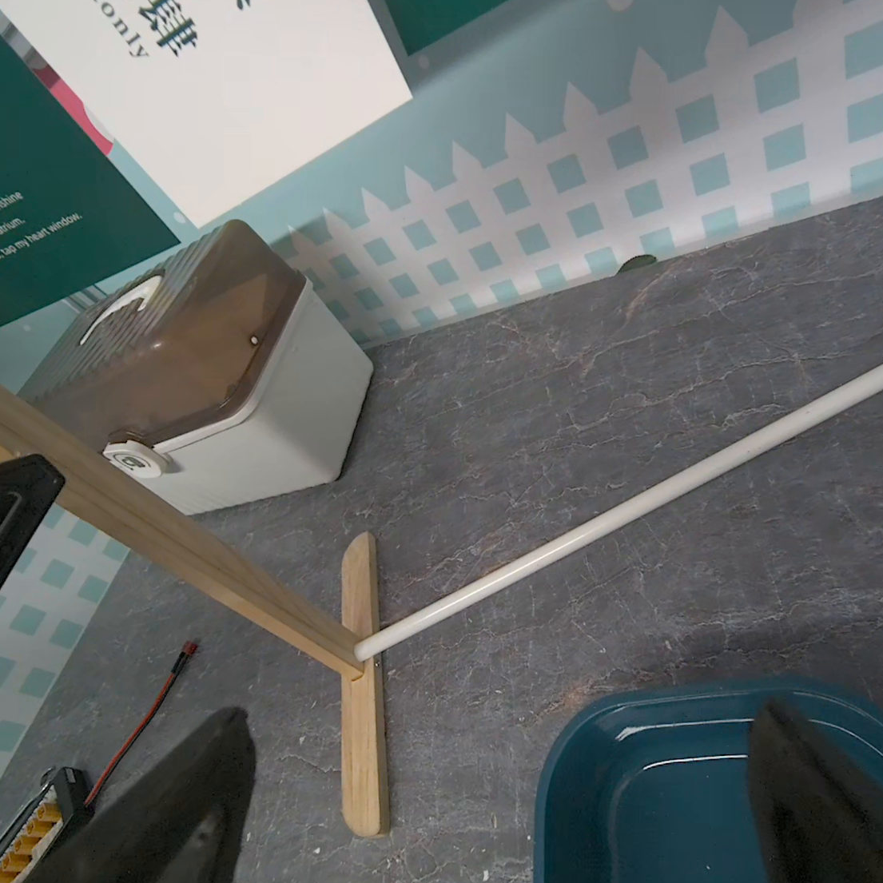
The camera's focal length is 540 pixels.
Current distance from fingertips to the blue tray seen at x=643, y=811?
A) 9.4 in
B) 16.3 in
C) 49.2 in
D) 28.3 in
A
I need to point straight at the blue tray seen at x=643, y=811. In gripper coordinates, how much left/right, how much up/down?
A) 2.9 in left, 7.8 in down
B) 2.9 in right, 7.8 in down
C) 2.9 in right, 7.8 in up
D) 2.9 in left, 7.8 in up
B
